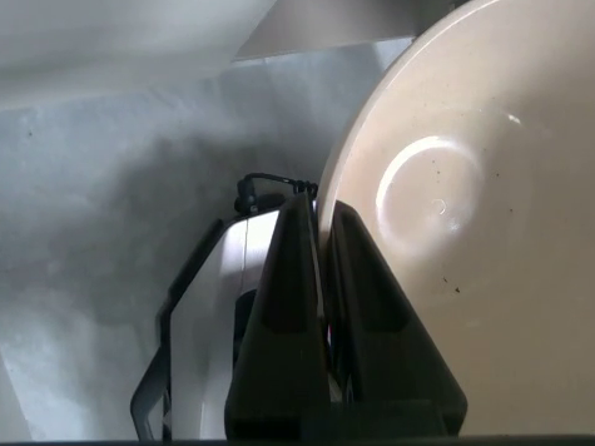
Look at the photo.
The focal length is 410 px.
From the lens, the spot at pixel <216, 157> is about 72.3 cm away.
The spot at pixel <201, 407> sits 54.3 cm from the camera.
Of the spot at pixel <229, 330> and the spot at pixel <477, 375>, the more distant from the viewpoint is the spot at pixel <229, 330>.
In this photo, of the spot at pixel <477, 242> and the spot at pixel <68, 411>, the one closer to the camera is the spot at pixel <477, 242>.
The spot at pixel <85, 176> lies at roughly 64.7 cm from the camera.
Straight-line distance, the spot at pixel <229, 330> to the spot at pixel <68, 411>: 41.2 cm.
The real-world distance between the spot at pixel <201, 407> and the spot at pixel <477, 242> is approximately 49.0 cm.
